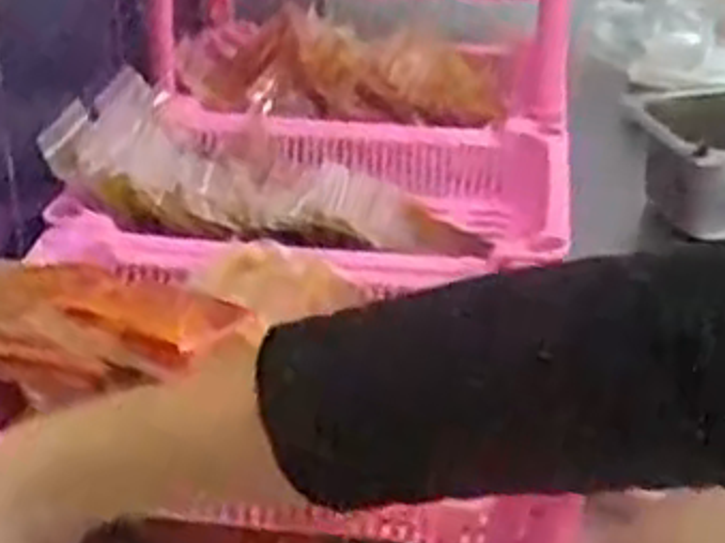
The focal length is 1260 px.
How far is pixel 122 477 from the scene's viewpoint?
404mm

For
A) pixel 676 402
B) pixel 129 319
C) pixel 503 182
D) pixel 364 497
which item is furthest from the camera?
pixel 503 182

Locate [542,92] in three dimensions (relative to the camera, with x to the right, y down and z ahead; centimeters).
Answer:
(14.3, -14.3, 100.2)

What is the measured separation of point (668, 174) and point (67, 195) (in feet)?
1.842

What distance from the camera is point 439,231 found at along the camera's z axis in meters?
0.785

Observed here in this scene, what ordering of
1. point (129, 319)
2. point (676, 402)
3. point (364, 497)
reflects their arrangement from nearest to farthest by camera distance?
point (676, 402)
point (364, 497)
point (129, 319)

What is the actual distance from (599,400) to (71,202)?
17.57 inches

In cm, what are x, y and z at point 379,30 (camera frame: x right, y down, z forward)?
(1.4, -20.2, 104.8)

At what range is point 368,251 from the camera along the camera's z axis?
714mm

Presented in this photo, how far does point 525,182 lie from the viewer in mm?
867

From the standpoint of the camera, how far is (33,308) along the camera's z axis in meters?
0.560

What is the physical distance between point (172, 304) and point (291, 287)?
0.264 feet

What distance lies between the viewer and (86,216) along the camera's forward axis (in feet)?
2.380

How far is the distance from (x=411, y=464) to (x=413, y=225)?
1.349ft

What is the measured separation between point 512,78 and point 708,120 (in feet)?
0.823

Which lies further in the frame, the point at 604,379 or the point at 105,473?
the point at 105,473

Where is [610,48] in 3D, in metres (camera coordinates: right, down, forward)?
(0.279, -0.251, 1.409)

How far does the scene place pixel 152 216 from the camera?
722 millimetres

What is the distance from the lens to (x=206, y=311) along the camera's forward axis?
0.613 metres

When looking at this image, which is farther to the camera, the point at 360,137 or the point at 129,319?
the point at 360,137

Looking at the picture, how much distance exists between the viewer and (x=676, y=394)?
0.346m

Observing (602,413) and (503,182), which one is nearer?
(602,413)

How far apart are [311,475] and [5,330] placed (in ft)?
0.749
